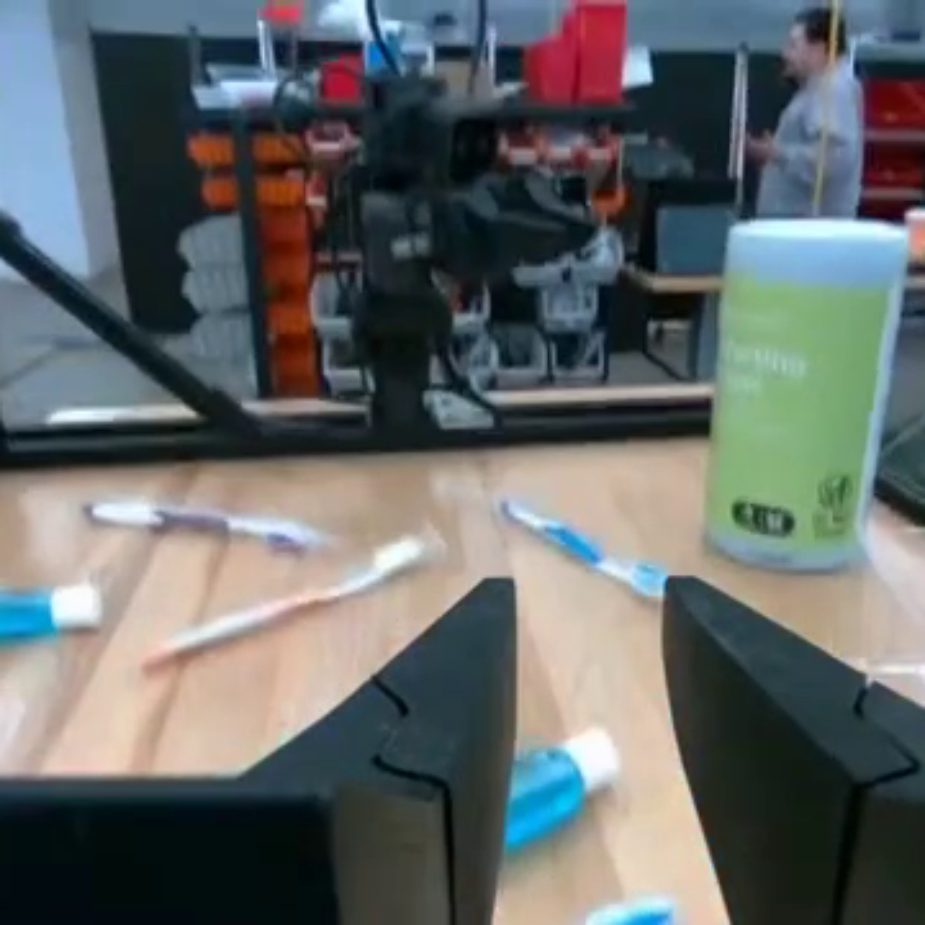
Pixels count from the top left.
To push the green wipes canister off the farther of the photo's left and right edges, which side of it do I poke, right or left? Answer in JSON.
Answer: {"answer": "right"}
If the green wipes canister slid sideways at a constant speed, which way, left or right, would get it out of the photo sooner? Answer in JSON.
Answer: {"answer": "right"}
